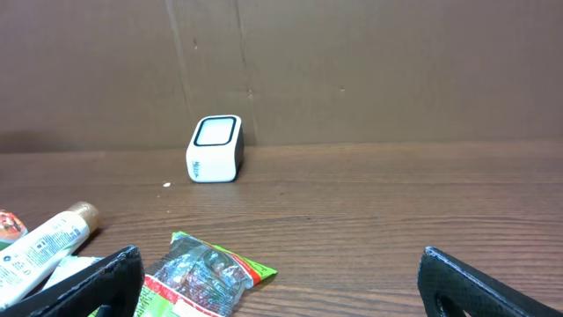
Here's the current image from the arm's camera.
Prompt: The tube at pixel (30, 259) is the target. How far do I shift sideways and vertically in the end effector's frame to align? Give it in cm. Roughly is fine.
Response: left: 29cm, down: 17cm

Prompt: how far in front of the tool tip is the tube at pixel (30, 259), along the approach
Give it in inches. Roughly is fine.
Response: 7in

